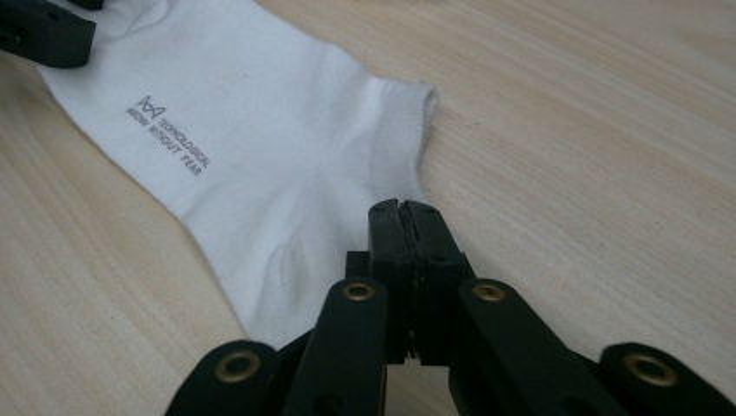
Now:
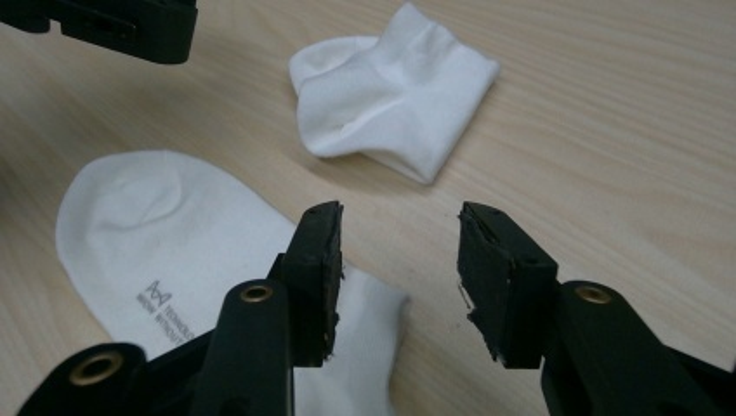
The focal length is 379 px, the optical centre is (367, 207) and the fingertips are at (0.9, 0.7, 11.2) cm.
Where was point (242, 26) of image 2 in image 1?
out of view
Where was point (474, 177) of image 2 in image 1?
out of view
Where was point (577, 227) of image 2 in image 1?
[607, 32]
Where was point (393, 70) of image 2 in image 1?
out of view
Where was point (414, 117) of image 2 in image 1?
out of view
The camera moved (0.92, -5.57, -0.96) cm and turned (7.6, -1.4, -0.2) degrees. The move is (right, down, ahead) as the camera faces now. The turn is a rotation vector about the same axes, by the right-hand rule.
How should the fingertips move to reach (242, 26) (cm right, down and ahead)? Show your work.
In image 1: out of view, so can't triangulate
Depth ≈ 24.7 cm
Right of the camera = (x - centre x) * depth / focal length = (242 - 367) * 24.7 / 379 = -8.1 cm
Down from the camera = (y - centre y) * depth / focal length = (26 - 207) * 24.7 / 379 = -11.8 cm
Offset = (right, down, depth) - fingertips = (-8.1, -11.8, 24.7) - (0.9, 0.7, 11.2) = (-9.0, -12.5, 13.5) cm
If I closed now, would that point be between the fingertips? no
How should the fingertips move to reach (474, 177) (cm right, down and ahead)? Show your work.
In image 1: out of view, so can't triangulate
Depth ≈ 17.3 cm
Right of the camera = (x - centre x) * depth / focal length = (474 - 367) * 17.3 / 379 = 4.9 cm
Down from the camera = (y - centre y) * depth / focal length = (177 - 207) * 17.3 / 379 = -1.4 cm
Offset = (right, down, depth) - fingertips = (4.9, -1.4, 17.3) - (0.9, 0.7, 11.2) = (4.0, -2.1, 6.1) cm
If I closed now, would that point be between the fingertips? no
